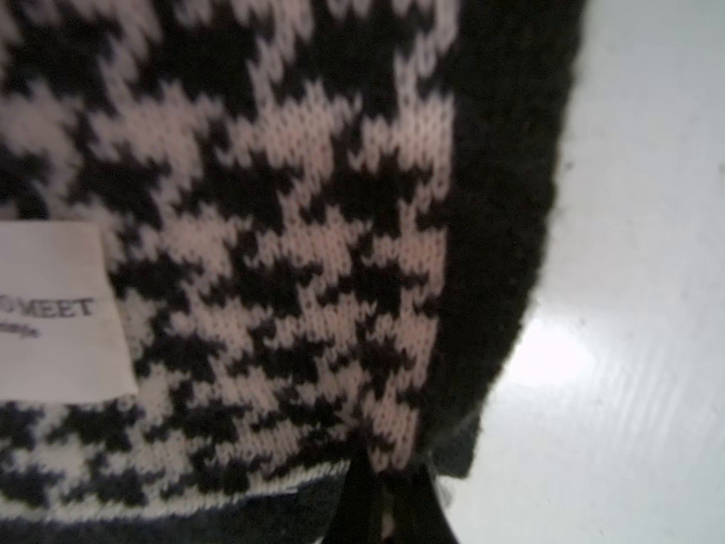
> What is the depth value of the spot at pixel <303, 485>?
The spot at pixel <303, 485> sits about 115 mm away.
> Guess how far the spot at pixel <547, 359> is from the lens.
Approximately 110 mm.
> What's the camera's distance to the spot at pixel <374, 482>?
It's 72 mm away.
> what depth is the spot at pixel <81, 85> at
Roughly 74 mm.
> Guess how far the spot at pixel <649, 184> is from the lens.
Roughly 86 mm.
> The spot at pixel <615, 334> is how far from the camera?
The spot at pixel <615, 334> sits about 103 mm away.
